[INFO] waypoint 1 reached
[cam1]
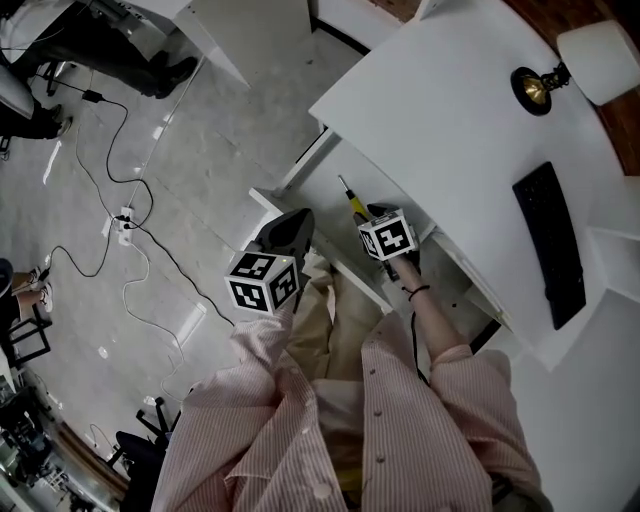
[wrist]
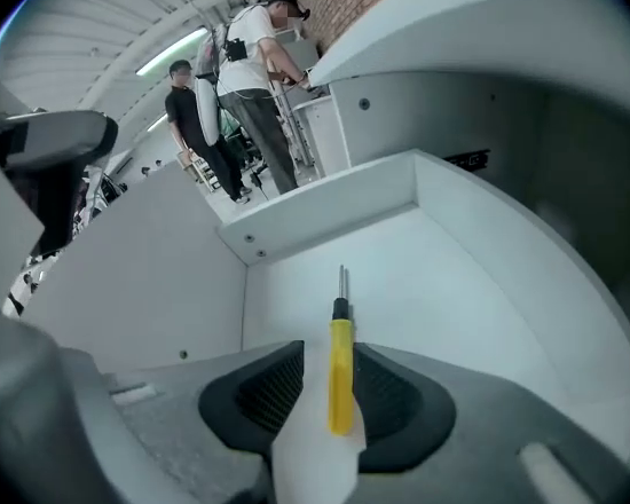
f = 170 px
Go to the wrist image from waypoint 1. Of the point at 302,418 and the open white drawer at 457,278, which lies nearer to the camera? the point at 302,418
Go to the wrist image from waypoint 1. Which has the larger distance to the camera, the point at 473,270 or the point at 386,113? the point at 386,113
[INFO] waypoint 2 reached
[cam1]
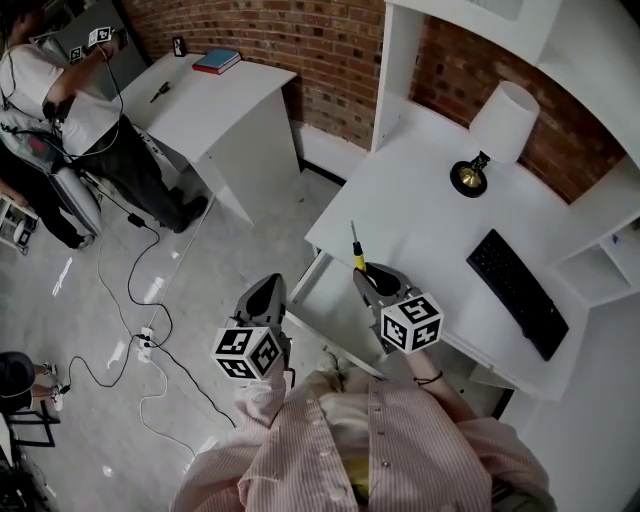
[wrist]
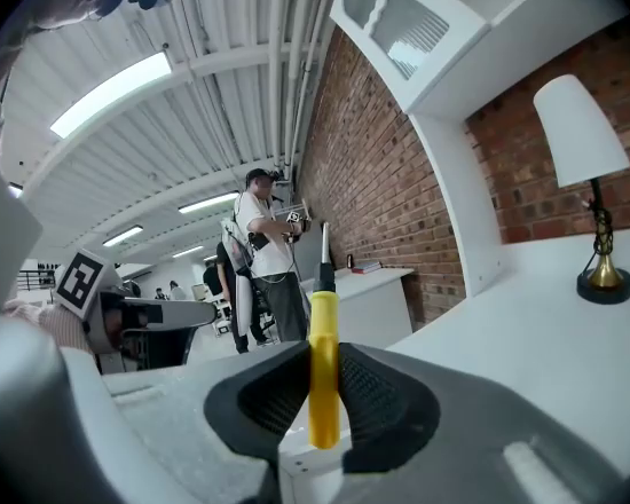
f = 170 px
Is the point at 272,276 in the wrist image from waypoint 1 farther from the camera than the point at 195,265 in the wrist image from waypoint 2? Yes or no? no
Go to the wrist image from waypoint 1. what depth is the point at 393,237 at about 21.0cm
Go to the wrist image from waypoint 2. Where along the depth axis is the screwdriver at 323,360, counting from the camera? about 9.5cm
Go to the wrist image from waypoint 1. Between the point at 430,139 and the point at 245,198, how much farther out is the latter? about 194.5cm
